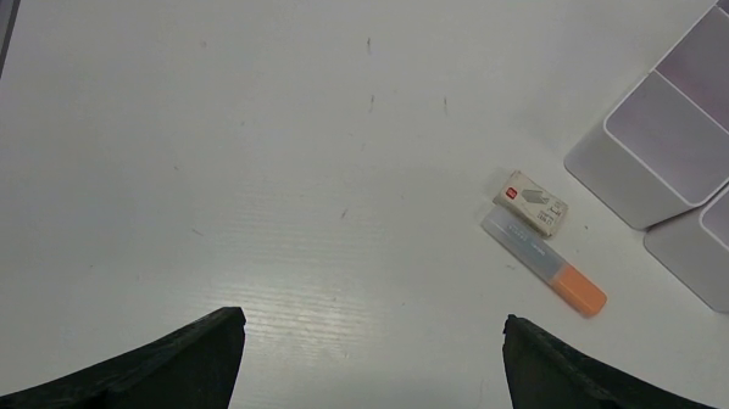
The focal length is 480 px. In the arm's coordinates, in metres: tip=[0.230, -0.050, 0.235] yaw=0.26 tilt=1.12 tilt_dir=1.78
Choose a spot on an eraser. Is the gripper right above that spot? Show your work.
Eraser: pixel (521, 195)
Going straight down, the gripper lands at: (349, 358)
Offset right in the picture ≈ 0.134 m
Offset up in the picture ≈ 0.132 m
Picture right, in the arm's axes = (cos(yaw), sin(yaw)) = (cos(0.26), sin(0.26)) = (0.966, 0.257)
Picture up, in the arm's axes = (-sin(yaw), cos(yaw)) = (-0.257, 0.966)
Move = offset right × picture right + offset up × picture up = 0.134 × (0.966, 0.257) + 0.132 × (-0.257, 0.966) = (0.096, 0.162) m
Target = tip + move = (0.230, -0.050) + (0.096, 0.162) = (0.326, 0.112) m
Length of the move = √(0.096² + 0.162²) = 0.188 m
Lined up (within 0.02 m)? 0.188 ≥ 0.02, so no
